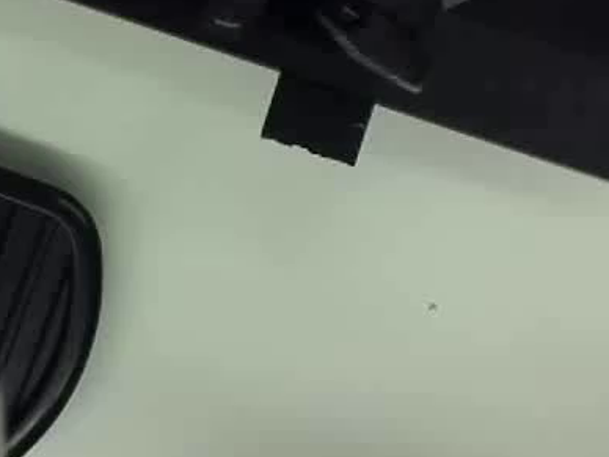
Q1. Is there a black tray in this image?
A1. yep

Q2. I need to know if point (570, 11) is closer than 970 mm to the camera.
A2. yep

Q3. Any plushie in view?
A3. nope

